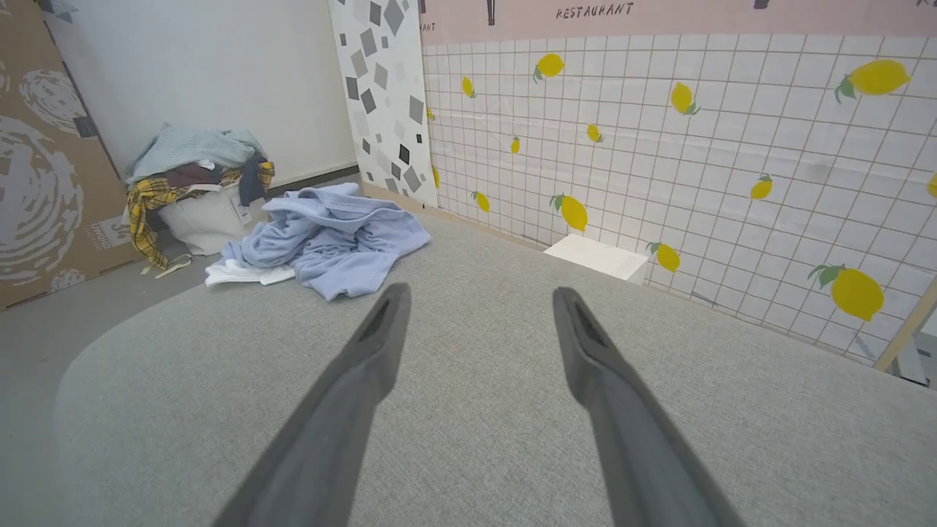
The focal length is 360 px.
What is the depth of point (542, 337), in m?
0.332
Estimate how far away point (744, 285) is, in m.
0.767
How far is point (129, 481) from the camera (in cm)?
24.7
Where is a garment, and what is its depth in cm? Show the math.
Location: (340, 233)
Edge pixels: (310, 287), (349, 183)
Size in the image = √((349 − 310)² + (287 − 183)²) = 111 px
Physical size ≈ 13.6 cm
Distance from the camera = focal length × physical size ÷ size in the image = 360 × 13.6 ÷ 111 = 44.1 cm
